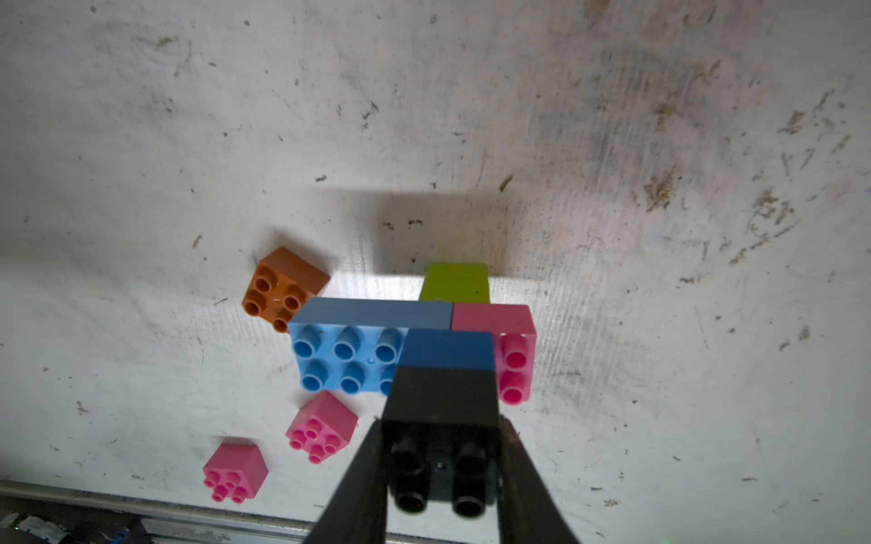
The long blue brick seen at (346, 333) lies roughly 5.1 centimetres from the fingertips.
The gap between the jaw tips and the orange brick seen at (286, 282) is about 11.2 centimetres.
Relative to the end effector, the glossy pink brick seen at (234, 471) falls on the left.
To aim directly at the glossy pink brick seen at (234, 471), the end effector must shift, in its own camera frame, down.
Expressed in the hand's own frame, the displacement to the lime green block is 0.5 centimetres right, 1.4 centimetres up and 6.9 centimetres forward.
